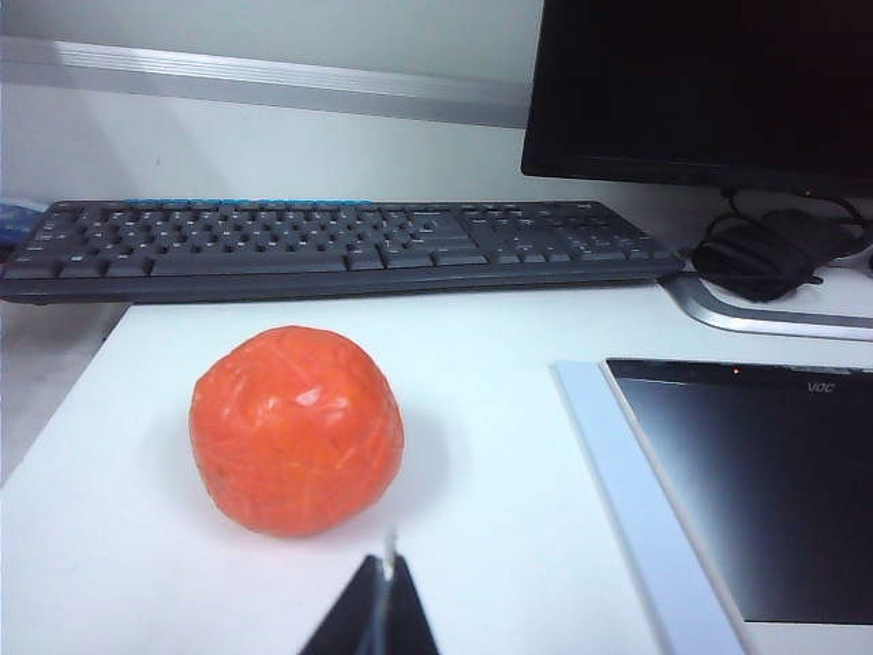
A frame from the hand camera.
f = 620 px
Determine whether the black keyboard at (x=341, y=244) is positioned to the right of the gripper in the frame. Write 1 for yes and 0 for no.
0

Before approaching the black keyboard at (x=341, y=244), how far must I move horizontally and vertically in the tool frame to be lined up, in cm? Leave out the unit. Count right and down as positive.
[-6.5, 7.2]

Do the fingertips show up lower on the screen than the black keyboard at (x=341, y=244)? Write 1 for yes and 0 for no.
1

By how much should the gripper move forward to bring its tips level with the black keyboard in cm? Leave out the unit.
32.4

